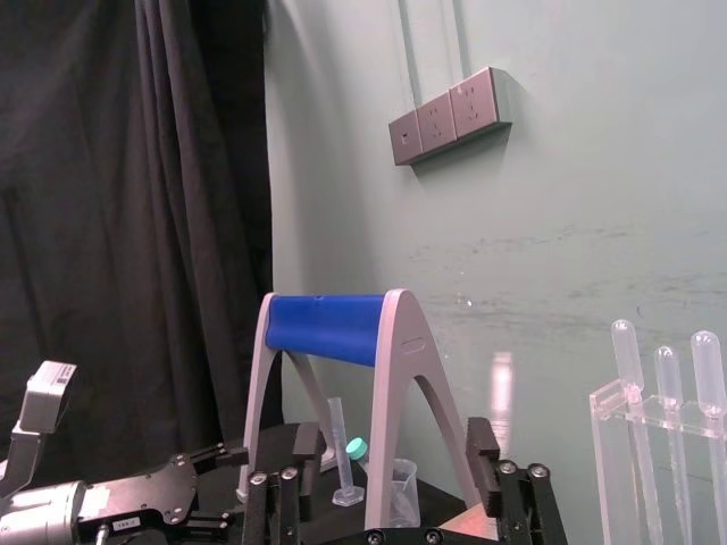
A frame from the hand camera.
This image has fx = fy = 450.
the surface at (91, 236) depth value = 112.9 centimeters
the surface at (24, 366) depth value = 107.1 centimeters
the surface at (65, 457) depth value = 110.3 centimeters
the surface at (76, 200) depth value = 111.6 centimeters
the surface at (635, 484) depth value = 33.5 centimeters
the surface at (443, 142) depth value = 78.8 centimeters
